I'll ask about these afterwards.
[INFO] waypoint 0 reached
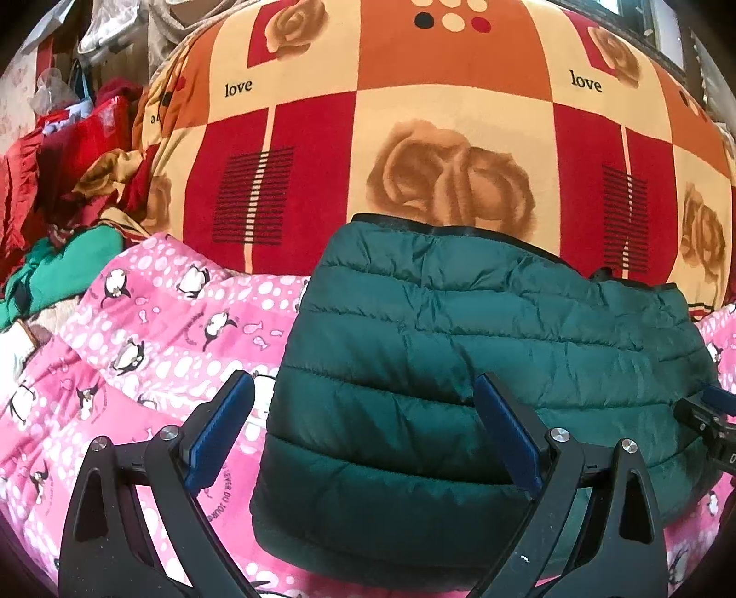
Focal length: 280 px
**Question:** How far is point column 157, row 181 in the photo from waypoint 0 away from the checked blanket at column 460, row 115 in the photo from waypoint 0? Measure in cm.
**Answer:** 48.8cm

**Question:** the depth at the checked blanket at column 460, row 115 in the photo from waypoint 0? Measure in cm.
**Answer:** 27.1cm

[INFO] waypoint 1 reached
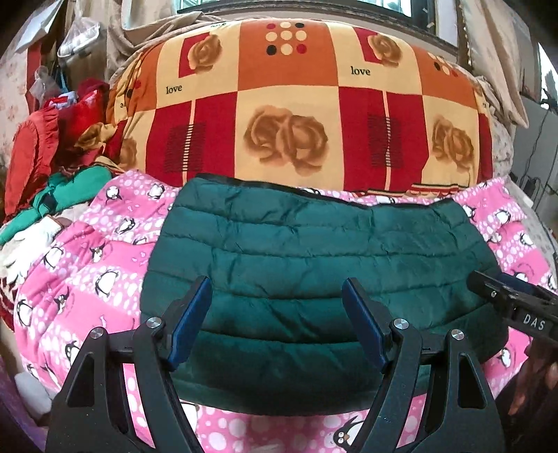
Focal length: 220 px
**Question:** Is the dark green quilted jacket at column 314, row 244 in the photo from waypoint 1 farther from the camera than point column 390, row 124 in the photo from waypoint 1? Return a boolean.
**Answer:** False

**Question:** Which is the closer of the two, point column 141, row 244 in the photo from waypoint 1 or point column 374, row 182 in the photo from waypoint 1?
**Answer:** Point column 141, row 244 in the photo from waypoint 1

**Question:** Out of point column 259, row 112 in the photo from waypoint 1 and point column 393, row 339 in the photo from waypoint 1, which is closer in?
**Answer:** Point column 393, row 339 in the photo from waypoint 1

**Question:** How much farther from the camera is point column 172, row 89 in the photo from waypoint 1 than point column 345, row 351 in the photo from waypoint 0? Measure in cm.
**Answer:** 32.2cm

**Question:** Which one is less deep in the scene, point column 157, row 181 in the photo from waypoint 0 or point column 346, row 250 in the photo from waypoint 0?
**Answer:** Point column 346, row 250 in the photo from waypoint 0

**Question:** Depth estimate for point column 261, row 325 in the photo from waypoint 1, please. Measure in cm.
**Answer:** 15.3cm

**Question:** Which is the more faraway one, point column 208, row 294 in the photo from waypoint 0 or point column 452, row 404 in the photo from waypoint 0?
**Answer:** Point column 208, row 294 in the photo from waypoint 0

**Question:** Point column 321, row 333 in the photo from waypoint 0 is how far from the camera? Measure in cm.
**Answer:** 16.5cm

